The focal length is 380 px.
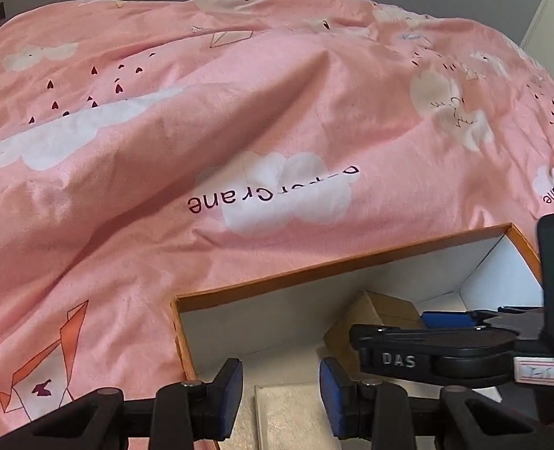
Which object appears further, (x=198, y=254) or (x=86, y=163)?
(x=198, y=254)

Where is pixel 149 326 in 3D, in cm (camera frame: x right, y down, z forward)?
(-10.5, 8.0, 29.1)

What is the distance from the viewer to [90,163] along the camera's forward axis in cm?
30.3

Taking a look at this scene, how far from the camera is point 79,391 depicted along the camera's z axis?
244mm

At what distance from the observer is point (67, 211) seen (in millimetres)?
292

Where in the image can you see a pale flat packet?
[299, 426]

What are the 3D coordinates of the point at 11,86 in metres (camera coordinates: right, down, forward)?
(-0.414, -0.234, 0.467)

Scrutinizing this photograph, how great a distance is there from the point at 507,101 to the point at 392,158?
0.598 m

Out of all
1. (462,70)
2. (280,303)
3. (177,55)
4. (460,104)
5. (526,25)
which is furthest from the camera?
(526,25)

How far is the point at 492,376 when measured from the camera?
0.141 meters

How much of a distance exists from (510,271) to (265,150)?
27.4 centimetres

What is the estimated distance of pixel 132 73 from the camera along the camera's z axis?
462 millimetres

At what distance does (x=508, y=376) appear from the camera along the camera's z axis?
137 mm

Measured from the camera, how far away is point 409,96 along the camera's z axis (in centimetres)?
48.8

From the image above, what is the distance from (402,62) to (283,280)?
1.389ft

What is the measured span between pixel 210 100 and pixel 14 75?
40.9 cm

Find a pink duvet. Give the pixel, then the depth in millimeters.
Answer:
(181, 113), 345 millimeters

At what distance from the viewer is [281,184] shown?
383 mm

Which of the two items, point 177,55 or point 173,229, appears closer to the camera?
point 173,229
